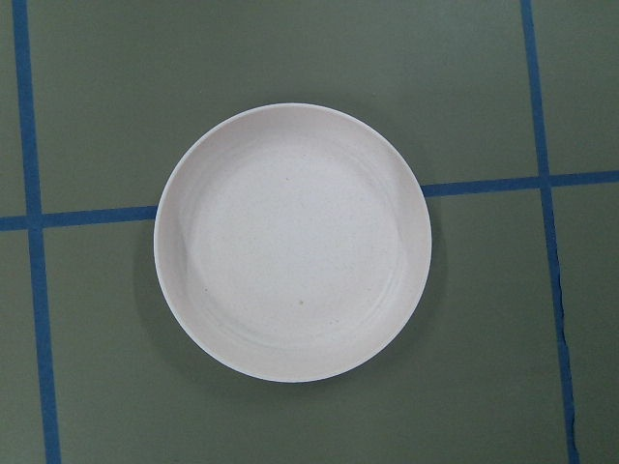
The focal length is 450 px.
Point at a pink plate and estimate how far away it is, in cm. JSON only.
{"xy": [291, 243], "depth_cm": 34.6}
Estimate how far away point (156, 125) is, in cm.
34.0
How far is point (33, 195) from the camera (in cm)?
32.5
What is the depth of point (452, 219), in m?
0.371
